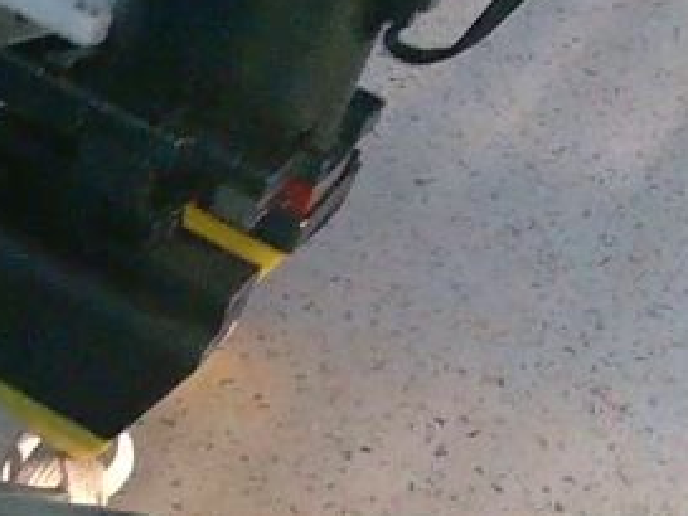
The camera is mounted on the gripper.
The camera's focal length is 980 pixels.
Input: How far away from the viewer does point 396,124 sit? In cm, please. A rough figure will do.
Output: That's 38 cm.
Input: What's the camera's distance to point 217,363? In cm, please. A rough figure will do.
Output: The depth is 29 cm.
Input: Camera-to-point 233,190 range? In cm, please. A rough figure will do.
Output: It's about 19 cm away.
Input: ok so point 583,26 and point 160,210, which one is further away from the camera in this shot
Output: Point 583,26 is more distant.
Input: How far into the scene is point 424,1, counting from the camera? In cm, please. A rough figure will do.
Output: 21 cm from the camera.
Input: Quick one: depth of point 250,333? In cm, please. A rough figure will do.
Output: The depth is 30 cm.
